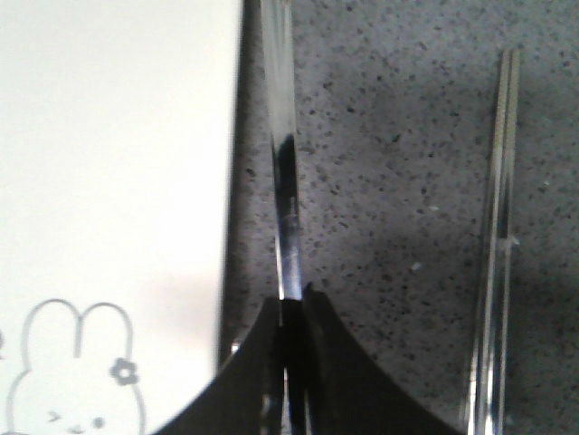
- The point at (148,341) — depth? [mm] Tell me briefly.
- Estimated at 185 mm.
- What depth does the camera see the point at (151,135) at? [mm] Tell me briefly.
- 192 mm or so.
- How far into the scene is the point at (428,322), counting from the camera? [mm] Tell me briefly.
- Estimated at 176 mm.
